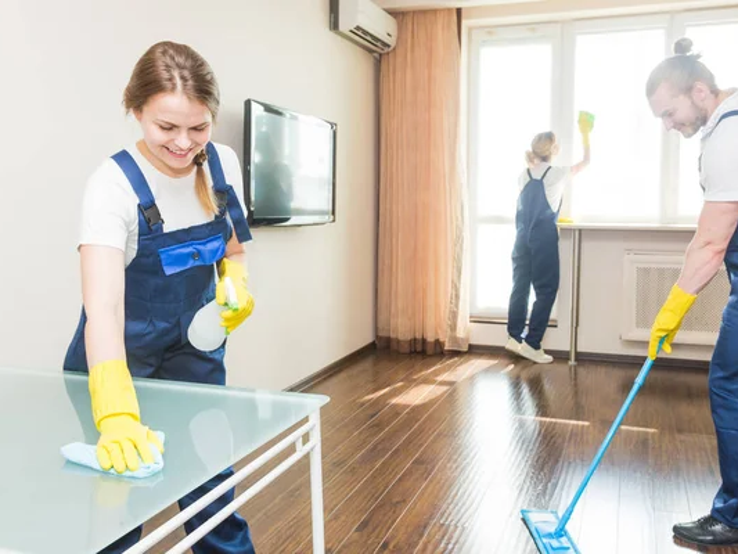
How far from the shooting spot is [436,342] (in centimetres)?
468

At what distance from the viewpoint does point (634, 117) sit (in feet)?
14.5

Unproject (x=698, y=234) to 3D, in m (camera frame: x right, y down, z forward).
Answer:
(0.93, -0.12, 1.95)

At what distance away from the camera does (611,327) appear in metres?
4.46

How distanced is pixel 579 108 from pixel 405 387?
2.19m

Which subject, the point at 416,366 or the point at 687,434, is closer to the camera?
the point at 687,434

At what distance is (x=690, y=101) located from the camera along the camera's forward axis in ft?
6.52

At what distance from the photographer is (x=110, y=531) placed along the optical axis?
80cm

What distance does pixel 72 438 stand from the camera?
112 centimetres

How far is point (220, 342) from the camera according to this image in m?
1.56

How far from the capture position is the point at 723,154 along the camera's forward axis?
186 cm

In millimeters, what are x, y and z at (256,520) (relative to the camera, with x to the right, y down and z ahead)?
(-350, 759, 2172)

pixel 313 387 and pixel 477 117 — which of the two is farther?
pixel 477 117

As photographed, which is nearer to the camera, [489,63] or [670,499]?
[670,499]

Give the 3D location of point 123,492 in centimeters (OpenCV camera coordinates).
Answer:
(-32, 28, 91)

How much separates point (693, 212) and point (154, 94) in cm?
393

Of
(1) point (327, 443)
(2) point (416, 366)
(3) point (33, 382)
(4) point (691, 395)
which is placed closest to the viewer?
(3) point (33, 382)

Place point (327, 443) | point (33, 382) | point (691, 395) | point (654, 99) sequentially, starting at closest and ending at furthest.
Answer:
point (33, 382) < point (654, 99) < point (327, 443) < point (691, 395)

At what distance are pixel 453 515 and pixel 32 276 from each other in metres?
1.47

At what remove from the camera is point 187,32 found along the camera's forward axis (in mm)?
2665

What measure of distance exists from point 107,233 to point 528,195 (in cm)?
339

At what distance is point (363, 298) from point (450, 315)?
60cm

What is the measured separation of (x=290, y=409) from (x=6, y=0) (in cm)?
143
